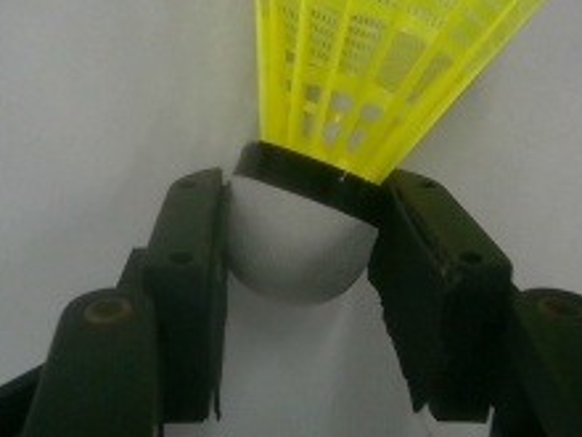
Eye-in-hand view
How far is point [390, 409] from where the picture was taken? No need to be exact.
12 cm
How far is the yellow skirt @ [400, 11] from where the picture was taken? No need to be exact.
8 cm
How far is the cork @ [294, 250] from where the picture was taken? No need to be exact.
9 cm
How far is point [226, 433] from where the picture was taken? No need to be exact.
11 cm
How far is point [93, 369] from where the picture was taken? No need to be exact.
6 cm
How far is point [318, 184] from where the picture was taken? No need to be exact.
9 cm
